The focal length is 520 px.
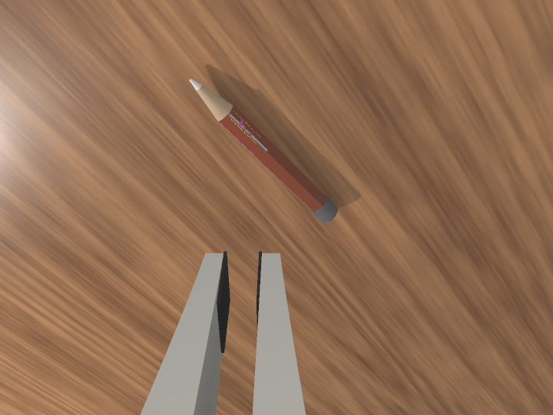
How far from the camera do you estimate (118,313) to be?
30.0cm

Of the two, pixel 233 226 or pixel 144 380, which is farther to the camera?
pixel 144 380

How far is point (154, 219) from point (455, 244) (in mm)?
149

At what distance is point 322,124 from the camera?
22.0cm

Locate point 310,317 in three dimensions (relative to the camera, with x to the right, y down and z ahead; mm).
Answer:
(19, 63, 296)

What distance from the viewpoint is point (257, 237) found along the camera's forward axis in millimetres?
261

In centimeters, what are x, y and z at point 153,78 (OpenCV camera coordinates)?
(-4.9, -5.2, 21.1)

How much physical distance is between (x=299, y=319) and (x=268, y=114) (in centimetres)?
13.0

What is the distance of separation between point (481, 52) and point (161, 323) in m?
0.219

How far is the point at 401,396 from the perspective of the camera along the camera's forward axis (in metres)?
0.340

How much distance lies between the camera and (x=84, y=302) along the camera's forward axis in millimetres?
296

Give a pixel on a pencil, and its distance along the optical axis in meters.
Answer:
[268,154], 0.219 meters

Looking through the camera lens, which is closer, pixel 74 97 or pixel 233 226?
pixel 74 97

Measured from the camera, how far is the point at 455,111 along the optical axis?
8.44 inches

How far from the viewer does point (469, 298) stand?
0.281 meters

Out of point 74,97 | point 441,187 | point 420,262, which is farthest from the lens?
point 420,262

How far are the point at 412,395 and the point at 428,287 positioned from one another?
0.101 m

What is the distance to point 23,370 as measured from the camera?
33.8cm
